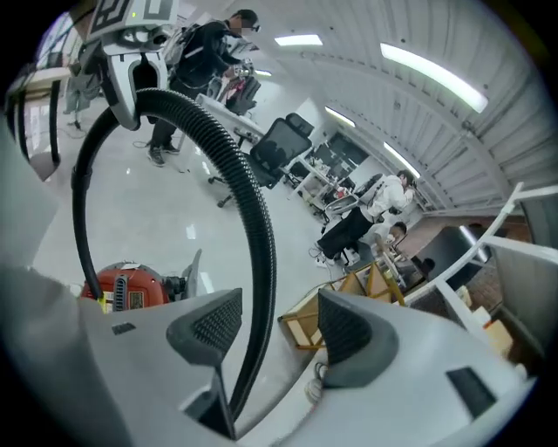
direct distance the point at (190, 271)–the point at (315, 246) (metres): 1.79
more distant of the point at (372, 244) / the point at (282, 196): point at (282, 196)
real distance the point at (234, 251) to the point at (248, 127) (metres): 1.20
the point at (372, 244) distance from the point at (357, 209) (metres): 0.73
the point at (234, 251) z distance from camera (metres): 1.03
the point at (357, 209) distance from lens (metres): 1.55
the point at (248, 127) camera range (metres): 1.13
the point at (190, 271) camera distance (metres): 0.39
